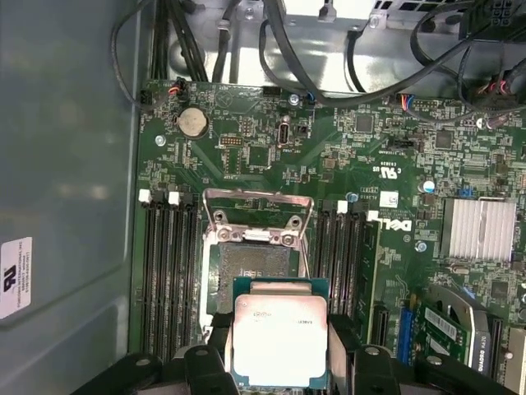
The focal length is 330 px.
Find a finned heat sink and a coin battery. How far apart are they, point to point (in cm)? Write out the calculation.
Finned heat sink: pixel (481, 226), depth ~ 23.1 cm
Coin battery: pixel (192, 121), depth ~ 23.4 cm
Difference in the image plane ~ 22.1 cm
Depth difference = 23.4 - 23.1 = 0.3 cm
Distance = sqrt(difference in the image plane**2 + depth difference**2) = sqrt(22.1**2 + 0.3**2) = 22.1 cm
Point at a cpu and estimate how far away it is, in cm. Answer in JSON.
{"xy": [280, 337], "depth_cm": 14.2}
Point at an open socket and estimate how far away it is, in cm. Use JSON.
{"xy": [251, 268], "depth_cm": 24.0}
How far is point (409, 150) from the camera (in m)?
0.238
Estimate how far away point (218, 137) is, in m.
0.240
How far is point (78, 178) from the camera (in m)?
0.174
